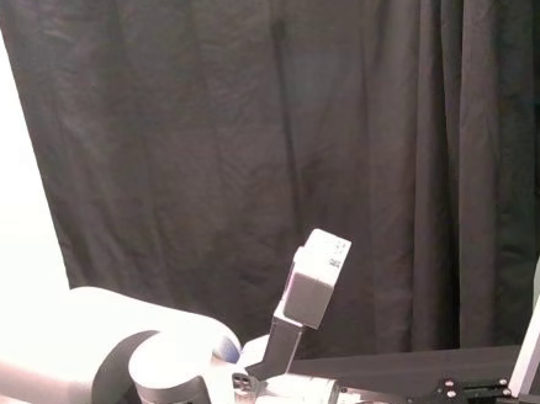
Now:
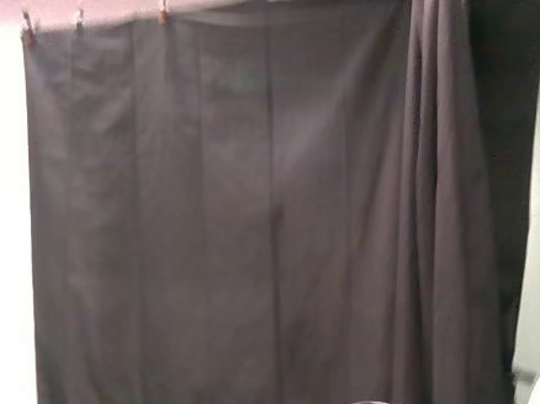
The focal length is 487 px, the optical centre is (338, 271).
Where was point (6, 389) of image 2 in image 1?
[29, 241]
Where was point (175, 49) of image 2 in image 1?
out of view
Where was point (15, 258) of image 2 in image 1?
[3, 102]
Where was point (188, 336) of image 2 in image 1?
[198, 175]
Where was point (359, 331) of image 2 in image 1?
[378, 158]
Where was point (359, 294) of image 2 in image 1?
[376, 117]
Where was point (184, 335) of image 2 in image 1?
[194, 174]
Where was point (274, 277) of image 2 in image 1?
[282, 104]
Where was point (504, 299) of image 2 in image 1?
[539, 112]
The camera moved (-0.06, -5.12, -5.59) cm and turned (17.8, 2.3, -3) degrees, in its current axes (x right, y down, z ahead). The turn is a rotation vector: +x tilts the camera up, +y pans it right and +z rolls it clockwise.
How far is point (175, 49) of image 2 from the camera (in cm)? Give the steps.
In image 1: out of view, so can't triangulate
Estimated depth ≈ 127.4 cm
